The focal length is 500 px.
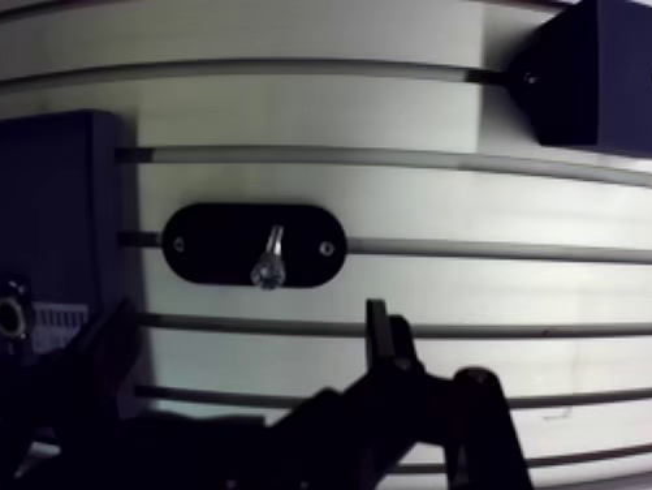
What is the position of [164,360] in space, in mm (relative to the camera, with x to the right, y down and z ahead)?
(-102, 72, 298)

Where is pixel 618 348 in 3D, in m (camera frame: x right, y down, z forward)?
(0.197, 0.069, 0.289)

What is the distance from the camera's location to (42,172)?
0.273 metres

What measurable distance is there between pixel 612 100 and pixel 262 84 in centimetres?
18.3

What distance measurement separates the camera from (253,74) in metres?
0.267

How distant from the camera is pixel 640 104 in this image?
0.194 m

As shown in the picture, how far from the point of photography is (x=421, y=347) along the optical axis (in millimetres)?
292

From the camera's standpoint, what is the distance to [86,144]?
0.270m

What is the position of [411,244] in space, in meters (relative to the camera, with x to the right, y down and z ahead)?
(0.050, 0.000, 0.287)

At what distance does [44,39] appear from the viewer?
26.3 centimetres

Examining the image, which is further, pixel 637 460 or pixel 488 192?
pixel 637 460

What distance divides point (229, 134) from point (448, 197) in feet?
0.419

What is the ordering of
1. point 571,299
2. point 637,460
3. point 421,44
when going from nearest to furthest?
1. point 421,44
2. point 571,299
3. point 637,460

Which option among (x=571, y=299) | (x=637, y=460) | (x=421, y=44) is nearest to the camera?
(x=421, y=44)

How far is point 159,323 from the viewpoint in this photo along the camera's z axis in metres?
0.299

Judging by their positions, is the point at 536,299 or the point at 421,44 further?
the point at 536,299

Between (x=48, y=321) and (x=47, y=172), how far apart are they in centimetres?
9.6

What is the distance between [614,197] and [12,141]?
1.254 ft

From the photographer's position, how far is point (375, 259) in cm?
28.3

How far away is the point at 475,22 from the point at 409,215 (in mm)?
120

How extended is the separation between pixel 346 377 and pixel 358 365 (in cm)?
1.1

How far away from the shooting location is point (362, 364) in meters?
0.294

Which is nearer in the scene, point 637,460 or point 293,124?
point 293,124
